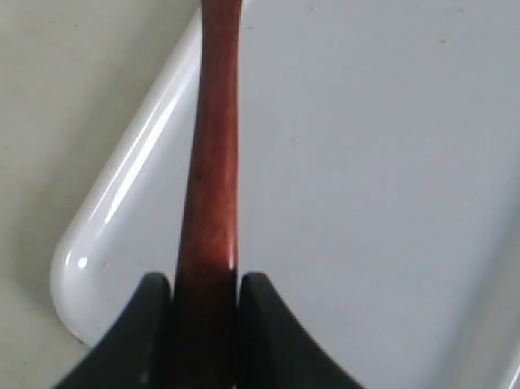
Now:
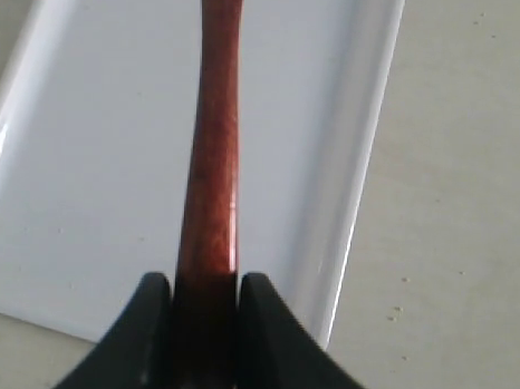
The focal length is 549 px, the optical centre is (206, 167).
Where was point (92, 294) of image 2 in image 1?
hidden
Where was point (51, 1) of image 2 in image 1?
hidden
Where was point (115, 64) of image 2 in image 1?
[271, 99]
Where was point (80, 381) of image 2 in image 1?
on the gripper
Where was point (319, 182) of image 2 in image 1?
[487, 291]
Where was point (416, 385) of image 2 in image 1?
out of view
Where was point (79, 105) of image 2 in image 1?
hidden
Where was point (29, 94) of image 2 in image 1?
[173, 116]
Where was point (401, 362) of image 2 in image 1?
out of view
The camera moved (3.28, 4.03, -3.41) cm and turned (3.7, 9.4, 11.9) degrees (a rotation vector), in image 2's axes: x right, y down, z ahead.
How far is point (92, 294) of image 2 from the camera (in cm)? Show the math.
Same point in image 1: hidden, so can't triangulate
Depth by eye ≈ 27.6 cm
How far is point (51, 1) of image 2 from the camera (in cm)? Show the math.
Same point in image 1: hidden, so can't triangulate
Depth by eye ≈ 30.9 cm
